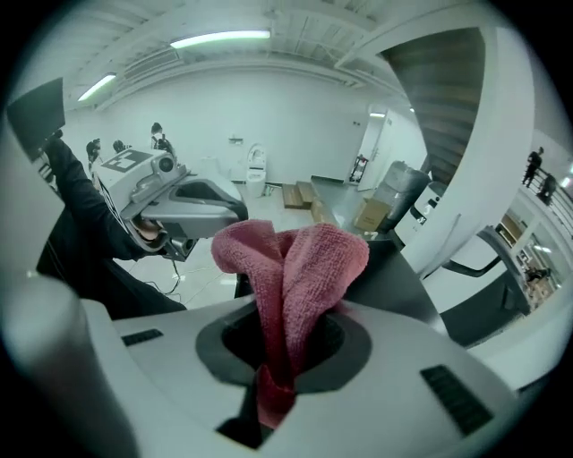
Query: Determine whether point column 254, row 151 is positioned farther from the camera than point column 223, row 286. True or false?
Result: True.
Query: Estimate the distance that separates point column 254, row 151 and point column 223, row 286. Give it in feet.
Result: Approximately 8.9 ft.
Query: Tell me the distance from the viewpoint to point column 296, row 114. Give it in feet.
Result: Point column 296, row 114 sits about 7.9 ft away.
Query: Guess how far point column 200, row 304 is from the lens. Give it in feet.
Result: Point column 200, row 304 sits about 4.0 ft away.
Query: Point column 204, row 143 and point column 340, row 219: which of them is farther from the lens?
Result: Point column 204, row 143 is the more distant one.
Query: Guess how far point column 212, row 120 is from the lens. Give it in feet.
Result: Its depth is about 7.5 ft.
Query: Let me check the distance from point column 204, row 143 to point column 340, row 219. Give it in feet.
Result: Just about 11.0 ft.
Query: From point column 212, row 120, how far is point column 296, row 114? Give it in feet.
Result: ~6.0 ft
